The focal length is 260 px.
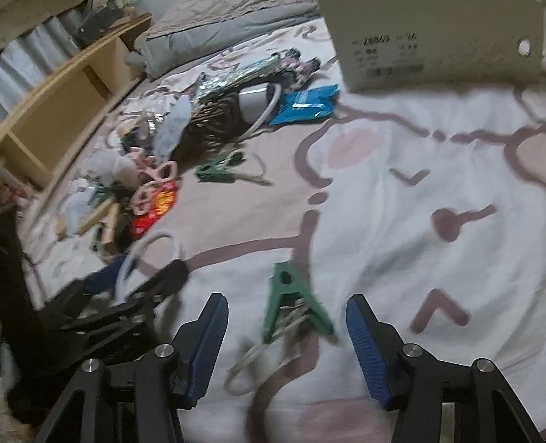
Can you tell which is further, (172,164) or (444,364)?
(172,164)

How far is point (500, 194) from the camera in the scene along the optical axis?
11.3cm

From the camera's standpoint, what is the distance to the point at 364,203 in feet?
0.511

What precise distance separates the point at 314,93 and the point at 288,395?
0.256 metres

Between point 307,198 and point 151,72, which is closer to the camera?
point 307,198

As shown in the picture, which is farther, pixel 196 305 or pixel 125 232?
pixel 125 232

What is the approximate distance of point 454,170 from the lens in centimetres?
14.1

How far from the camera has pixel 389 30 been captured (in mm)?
183

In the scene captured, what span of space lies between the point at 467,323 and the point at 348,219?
91mm

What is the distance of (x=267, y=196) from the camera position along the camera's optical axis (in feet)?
0.643

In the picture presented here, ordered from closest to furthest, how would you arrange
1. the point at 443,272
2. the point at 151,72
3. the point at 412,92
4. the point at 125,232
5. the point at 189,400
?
the point at 189,400 → the point at 443,272 → the point at 412,92 → the point at 125,232 → the point at 151,72

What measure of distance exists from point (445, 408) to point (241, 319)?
11.7 cm

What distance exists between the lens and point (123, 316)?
129 mm

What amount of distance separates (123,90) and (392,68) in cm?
121.2

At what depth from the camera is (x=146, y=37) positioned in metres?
0.758

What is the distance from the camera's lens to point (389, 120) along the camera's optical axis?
0.194m

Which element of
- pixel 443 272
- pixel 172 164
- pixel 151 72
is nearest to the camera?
pixel 443 272

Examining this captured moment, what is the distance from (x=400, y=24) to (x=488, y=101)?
0.109 m

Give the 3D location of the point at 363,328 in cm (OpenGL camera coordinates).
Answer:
(3.4, -4.1, -8.9)

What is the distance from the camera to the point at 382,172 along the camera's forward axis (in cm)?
16.5

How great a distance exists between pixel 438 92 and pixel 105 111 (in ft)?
3.575

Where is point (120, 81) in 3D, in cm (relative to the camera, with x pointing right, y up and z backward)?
(-76.7, 70.2, -101.4)

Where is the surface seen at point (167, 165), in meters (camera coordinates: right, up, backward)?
(-0.117, 0.062, -0.271)
